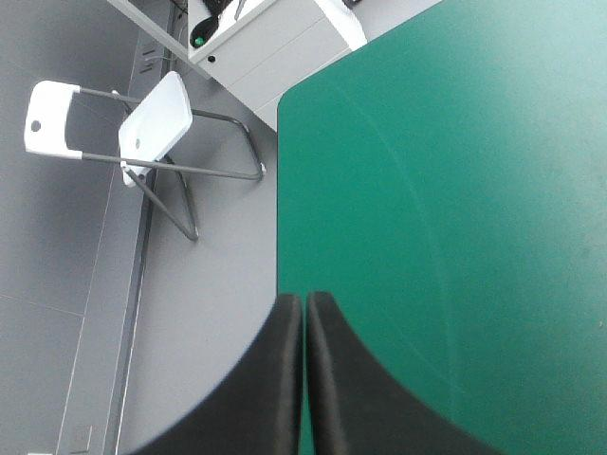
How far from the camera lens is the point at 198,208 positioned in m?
2.363

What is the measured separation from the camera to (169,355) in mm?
2030

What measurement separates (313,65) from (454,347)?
1357 millimetres

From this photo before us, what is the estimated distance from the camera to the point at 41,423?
193.7cm

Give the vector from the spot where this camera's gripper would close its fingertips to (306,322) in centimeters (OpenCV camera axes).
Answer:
(0.0, -0.6, -1.8)

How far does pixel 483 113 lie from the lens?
1.655 feet

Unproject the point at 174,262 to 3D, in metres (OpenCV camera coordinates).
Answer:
(-0.614, 0.282, 2.293)

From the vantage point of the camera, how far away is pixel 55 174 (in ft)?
7.442

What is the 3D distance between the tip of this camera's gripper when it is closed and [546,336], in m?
0.333

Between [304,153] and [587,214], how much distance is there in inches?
14.09

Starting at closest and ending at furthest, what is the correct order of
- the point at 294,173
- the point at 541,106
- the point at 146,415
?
the point at 541,106
the point at 294,173
the point at 146,415

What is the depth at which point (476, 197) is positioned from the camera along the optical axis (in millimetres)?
468

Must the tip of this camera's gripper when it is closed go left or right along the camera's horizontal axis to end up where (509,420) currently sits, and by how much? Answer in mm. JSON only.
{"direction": "right", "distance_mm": 162}

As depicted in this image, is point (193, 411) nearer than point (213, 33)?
Yes

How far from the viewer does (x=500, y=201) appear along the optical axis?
0.451 m

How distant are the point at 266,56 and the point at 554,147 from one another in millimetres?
1277

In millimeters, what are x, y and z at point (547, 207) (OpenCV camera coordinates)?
(221, 2, 422)

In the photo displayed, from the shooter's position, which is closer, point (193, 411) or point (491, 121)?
point (193, 411)

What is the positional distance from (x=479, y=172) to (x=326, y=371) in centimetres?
43.9

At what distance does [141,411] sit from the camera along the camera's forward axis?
78.13 inches

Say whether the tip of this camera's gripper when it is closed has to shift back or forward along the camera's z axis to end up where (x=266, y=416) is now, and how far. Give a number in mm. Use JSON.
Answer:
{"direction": "back", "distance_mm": 53}

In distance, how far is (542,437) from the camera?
35.2cm

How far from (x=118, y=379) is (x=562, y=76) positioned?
2.080 m

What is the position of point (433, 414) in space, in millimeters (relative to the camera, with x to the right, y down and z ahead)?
(19, 30, 67)

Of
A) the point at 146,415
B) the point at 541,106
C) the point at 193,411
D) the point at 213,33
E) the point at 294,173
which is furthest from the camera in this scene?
the point at 146,415

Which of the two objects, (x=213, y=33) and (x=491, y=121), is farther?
(x=213, y=33)

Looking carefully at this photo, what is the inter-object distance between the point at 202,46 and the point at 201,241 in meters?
0.983
